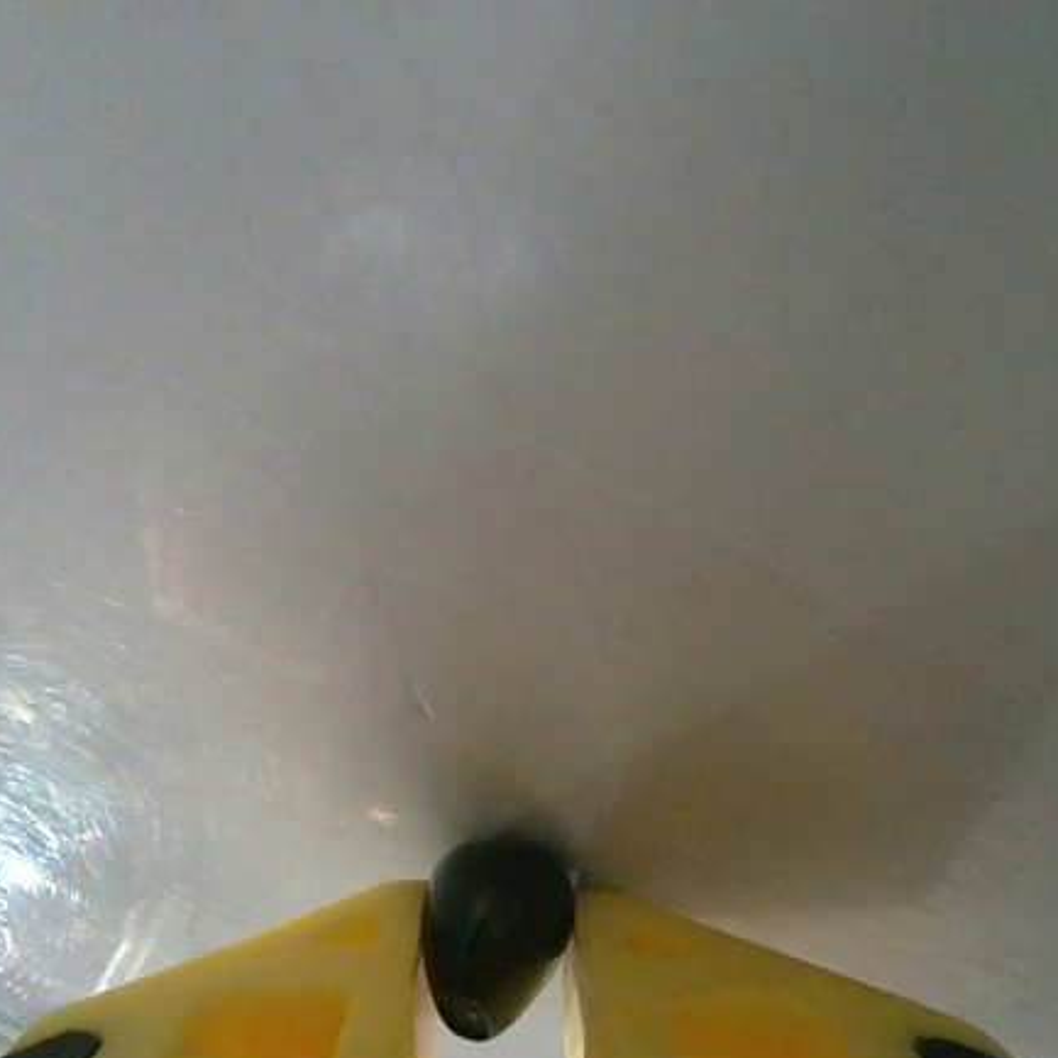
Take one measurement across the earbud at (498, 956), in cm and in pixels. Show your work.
Actual span ≈ 1.8 cm
Endpoints: (498, 831), (498, 1034)
Apparent span = 1034 - 831 = 203 px
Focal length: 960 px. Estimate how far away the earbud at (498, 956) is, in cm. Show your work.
Distance = focal length * actual span / apparent span = 960 * 1.8 / 203 = 8.5 cm
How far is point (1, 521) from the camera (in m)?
0.08
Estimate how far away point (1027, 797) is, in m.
0.06
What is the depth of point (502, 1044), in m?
0.12
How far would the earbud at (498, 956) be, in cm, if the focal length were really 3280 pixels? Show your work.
Distance = focal length * actual span / apparent span = 3280 * 1.8 / 203 = 29.1 cm
